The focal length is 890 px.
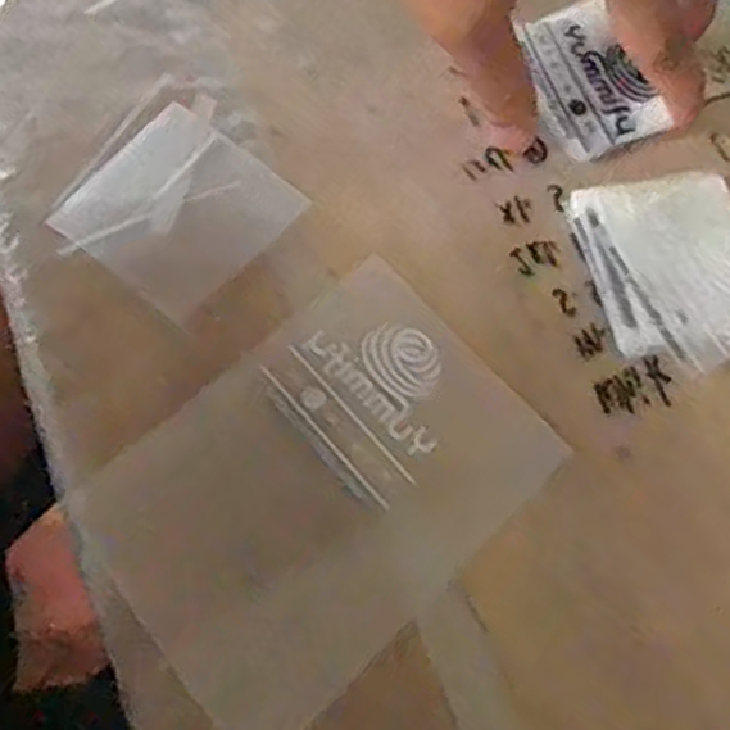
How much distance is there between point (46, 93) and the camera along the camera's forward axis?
0.279 meters

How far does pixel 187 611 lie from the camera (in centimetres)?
23.7

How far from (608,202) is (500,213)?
3.5 cm

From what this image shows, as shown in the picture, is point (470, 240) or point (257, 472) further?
point (470, 240)

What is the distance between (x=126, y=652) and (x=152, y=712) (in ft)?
0.051

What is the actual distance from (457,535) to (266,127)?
0.468 feet

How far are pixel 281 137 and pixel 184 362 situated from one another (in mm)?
84

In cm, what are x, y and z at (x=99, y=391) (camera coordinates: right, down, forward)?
(-7.4, 0.7, 25.1)

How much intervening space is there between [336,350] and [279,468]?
0.126ft

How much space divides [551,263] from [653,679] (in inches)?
4.86

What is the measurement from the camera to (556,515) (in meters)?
0.258

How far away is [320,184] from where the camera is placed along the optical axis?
0.284m

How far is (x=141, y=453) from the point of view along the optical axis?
0.808 feet

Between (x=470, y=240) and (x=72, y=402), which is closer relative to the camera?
(x=72, y=402)

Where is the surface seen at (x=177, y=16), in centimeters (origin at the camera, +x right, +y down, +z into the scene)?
(-6.5, -12.1, 29.7)

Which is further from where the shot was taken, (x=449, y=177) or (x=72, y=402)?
(x=449, y=177)

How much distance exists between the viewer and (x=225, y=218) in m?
0.272

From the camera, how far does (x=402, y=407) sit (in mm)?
261

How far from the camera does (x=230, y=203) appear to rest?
0.275 m

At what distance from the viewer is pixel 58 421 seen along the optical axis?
24.7cm

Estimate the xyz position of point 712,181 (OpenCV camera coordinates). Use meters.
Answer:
(0.118, -0.063, 0.297)
